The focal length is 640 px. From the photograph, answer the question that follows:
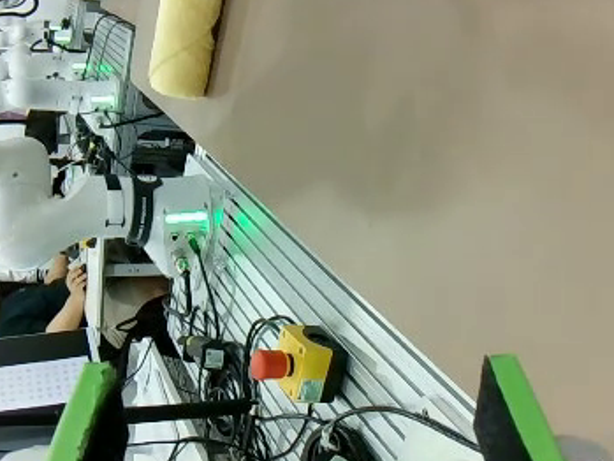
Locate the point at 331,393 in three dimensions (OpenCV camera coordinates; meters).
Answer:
(0.030, 0.201, 0.770)

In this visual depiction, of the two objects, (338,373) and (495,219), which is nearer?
(495,219)

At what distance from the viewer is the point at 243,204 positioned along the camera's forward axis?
41.36 inches

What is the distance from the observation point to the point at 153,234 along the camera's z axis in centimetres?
113.5

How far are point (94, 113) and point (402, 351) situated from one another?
182.5cm

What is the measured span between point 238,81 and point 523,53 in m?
0.424

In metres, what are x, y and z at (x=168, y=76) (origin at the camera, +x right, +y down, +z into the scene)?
(-0.173, -0.190, 0.761)

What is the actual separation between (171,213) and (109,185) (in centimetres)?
12.3

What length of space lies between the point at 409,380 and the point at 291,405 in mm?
267

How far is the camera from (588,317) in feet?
0.961

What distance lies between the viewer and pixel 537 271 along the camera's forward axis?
1.063ft

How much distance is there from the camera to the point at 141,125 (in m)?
2.201

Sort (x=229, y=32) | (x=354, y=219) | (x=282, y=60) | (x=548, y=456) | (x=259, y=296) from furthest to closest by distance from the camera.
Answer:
(x=259, y=296)
(x=229, y=32)
(x=282, y=60)
(x=354, y=219)
(x=548, y=456)

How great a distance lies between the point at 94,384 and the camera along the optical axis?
12.7cm

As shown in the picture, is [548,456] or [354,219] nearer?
[548,456]

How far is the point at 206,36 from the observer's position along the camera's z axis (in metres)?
0.754

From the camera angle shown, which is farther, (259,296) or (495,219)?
(259,296)

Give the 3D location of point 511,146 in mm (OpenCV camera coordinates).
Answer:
(114, -46, 342)

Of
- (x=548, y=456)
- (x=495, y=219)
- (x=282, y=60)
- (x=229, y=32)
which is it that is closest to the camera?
(x=548, y=456)

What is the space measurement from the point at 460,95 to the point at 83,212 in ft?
2.664

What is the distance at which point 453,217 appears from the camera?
0.384 metres

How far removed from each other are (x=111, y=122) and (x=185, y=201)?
115.3 cm

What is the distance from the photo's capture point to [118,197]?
3.570ft
